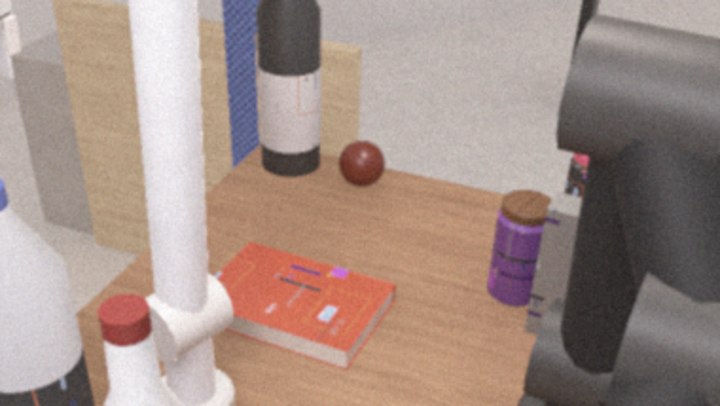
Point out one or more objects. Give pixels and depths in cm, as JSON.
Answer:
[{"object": "ball", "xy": [360, 164], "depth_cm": 119.6}, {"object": "bottle", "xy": [21, 355], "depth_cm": 63.1}]

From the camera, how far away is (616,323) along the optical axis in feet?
2.218

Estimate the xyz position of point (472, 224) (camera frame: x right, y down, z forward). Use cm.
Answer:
(15.5, 3.2, 116.2)

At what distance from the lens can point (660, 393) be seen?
51.5 cm

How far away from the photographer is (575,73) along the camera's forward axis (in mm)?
556

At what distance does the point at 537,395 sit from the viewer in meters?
0.763

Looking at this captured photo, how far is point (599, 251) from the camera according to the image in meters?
0.637

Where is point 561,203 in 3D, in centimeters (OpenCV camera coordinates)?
(21.1, 0.3, 89.1)

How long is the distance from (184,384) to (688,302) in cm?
46.4

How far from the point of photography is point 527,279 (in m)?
0.981

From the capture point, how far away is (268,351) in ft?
3.037

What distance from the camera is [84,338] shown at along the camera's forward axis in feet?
3.069
